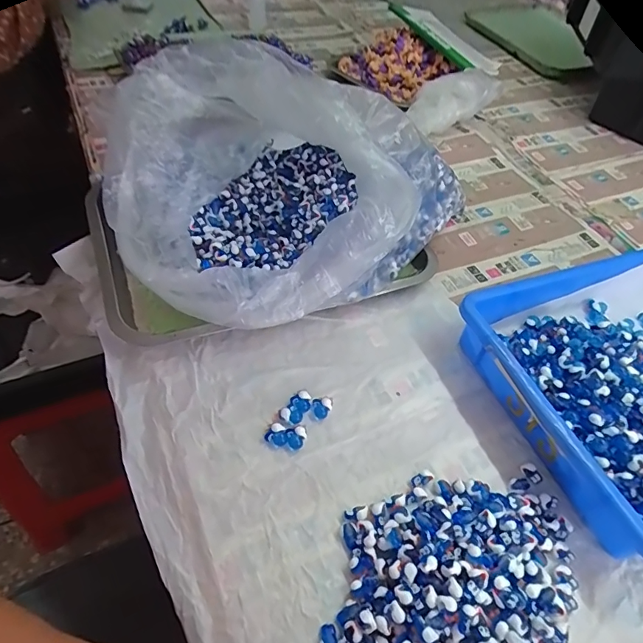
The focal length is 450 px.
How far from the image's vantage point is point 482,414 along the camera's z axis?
0.408m

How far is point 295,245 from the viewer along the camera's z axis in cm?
49.3

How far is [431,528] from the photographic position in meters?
0.323

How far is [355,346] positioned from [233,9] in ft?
2.946

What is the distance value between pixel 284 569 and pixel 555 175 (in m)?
0.661

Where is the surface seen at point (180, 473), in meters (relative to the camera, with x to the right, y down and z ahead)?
(-0.109, 0.117, 0.345)

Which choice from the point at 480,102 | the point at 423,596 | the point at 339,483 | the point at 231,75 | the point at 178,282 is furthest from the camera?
the point at 480,102

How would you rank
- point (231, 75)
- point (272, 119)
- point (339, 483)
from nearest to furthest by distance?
point (339, 483) < point (231, 75) < point (272, 119)

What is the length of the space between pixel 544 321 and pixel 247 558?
0.369 m

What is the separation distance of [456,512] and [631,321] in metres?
0.312

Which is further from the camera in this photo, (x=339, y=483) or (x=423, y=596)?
(x=339, y=483)

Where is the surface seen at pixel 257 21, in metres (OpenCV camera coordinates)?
(-0.130, -0.609, 0.906)

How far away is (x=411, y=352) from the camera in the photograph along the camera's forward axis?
1.447ft

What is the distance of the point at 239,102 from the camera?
47.8 cm

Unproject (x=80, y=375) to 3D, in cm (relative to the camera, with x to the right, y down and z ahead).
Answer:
(-32.8, 7.4, 60.7)

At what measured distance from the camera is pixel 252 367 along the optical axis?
16.11 inches

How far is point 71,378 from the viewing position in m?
0.606

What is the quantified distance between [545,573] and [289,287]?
0.955 feet

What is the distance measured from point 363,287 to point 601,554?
0.292 metres

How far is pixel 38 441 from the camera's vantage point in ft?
3.112

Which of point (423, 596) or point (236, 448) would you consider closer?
point (423, 596)

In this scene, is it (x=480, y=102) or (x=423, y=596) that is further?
(x=480, y=102)

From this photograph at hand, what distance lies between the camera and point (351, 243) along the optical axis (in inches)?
14.63
